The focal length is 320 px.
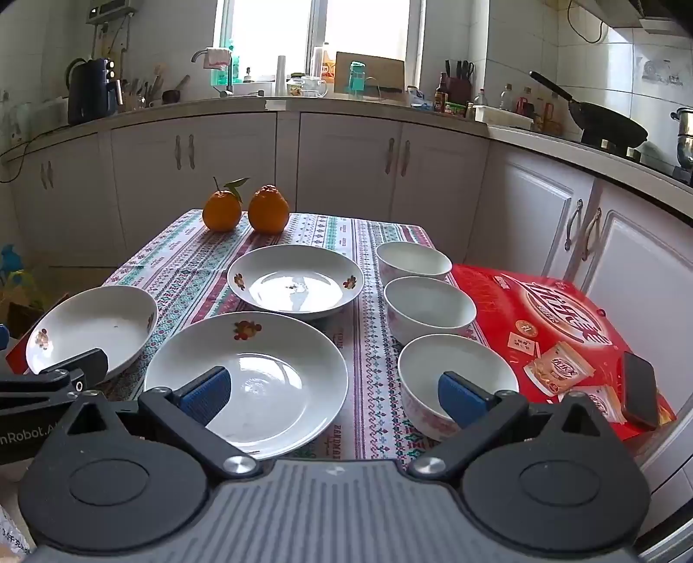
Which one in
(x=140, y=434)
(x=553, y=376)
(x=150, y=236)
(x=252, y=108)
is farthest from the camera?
(x=150, y=236)

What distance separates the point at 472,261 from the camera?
130.4cm

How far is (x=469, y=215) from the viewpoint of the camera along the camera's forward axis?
4.157 ft

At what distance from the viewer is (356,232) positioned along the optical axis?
65.2cm

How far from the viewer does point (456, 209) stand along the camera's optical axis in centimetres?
125.5

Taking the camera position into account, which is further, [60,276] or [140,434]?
[60,276]

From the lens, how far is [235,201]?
0.589 m

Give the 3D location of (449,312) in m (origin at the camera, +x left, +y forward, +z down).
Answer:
(-0.141, 0.382, 0.018)

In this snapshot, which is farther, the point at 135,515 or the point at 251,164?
the point at 251,164

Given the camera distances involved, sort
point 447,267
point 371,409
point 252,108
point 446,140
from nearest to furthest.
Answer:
point 371,409 < point 447,267 < point 252,108 < point 446,140

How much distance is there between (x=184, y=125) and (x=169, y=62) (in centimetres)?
69.0

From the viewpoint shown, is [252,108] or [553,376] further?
[252,108]

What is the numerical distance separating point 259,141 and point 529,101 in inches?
49.81

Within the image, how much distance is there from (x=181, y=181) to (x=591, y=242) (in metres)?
1.424

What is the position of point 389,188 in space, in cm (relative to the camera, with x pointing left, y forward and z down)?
(-21.3, 121.3, -43.3)

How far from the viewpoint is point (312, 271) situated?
0.486 m

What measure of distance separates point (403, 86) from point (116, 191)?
1.457m

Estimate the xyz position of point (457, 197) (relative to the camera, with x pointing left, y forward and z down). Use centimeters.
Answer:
(-50.4, 122.7, -41.7)

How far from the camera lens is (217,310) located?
39.4 cm

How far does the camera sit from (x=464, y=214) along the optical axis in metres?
1.267

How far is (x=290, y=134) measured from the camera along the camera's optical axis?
108.7 centimetres

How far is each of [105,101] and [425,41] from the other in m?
1.605

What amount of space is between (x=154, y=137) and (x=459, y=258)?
1414mm
